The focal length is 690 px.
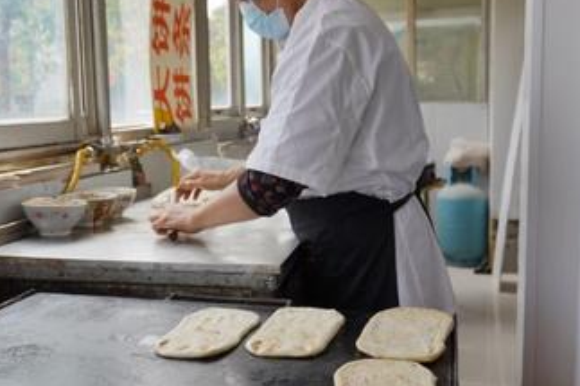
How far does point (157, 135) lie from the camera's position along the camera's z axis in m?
3.21

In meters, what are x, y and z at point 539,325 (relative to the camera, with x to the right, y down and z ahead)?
(0.75, 0.41, 2.23)

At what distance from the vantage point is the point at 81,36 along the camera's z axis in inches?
102

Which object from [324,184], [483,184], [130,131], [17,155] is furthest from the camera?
[483,184]

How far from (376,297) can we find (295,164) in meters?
0.49

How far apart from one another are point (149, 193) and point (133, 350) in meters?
1.91

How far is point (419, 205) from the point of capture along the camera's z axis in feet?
6.62

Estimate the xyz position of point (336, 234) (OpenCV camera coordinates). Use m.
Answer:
(0.12, 0.11, 1.93)

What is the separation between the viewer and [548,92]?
2138 millimetres

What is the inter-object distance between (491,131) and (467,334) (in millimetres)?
2592

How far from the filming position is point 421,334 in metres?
1.30

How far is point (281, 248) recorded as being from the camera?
6.14 feet

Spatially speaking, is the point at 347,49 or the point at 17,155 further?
the point at 17,155

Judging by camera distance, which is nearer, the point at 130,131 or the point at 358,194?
the point at 358,194

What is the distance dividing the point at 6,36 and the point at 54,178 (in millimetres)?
491

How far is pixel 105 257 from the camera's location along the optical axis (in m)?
1.75

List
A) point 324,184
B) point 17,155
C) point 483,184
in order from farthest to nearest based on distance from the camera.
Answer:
point 483,184
point 17,155
point 324,184

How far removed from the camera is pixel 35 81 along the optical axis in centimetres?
238

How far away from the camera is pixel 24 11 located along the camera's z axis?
2.27 metres

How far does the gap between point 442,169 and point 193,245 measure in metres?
5.00

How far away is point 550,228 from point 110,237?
132 cm

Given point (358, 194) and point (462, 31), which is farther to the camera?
point (462, 31)

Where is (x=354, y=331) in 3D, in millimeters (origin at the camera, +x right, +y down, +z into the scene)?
(121, 266, 1354)
